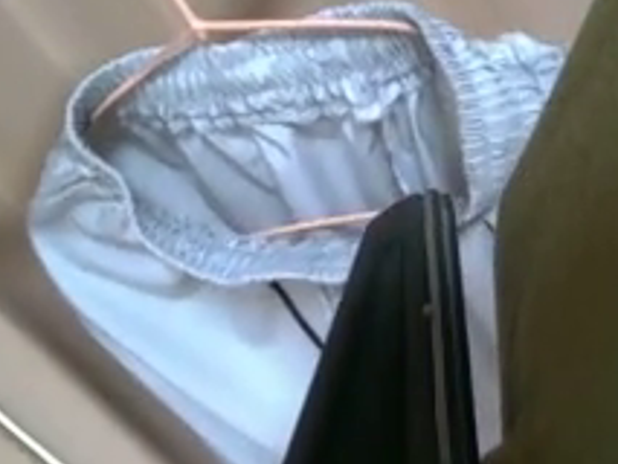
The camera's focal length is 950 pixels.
Range to the point at (294, 256)? Roughly is fine. Write numbers in words.
Forty-six centimetres.
Compare the point at (210, 56) with the point at (169, 430): which one is closer to the camera?
The point at (210, 56).
Depth reading at the point at (68, 230)? Roughly is fine. Write numbers in words.
Fifty-five centimetres.
Estimate, in the real 3D scene, the distance from the point at (210, 56) to the point at (30, 201). Roughly is fine. Write numbers in words.
Seventeen centimetres.
